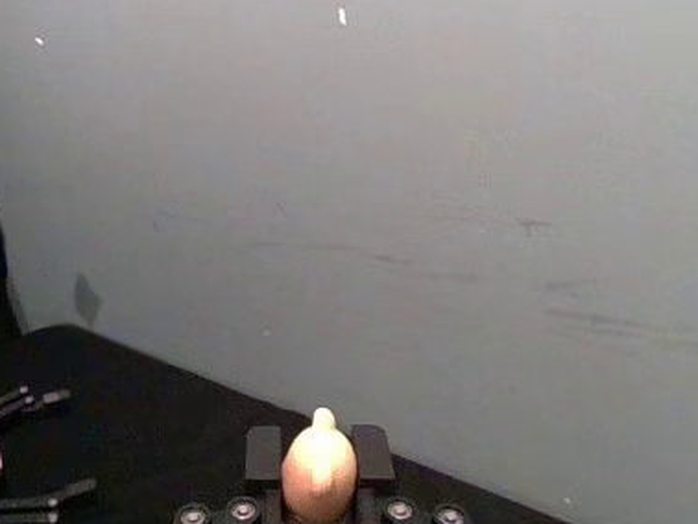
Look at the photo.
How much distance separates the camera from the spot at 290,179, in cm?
59.0
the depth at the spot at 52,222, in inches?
34.9
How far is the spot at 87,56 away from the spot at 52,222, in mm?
265
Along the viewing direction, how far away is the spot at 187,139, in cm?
65.7
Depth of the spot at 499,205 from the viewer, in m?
0.478
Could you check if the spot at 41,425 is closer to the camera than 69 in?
Yes.
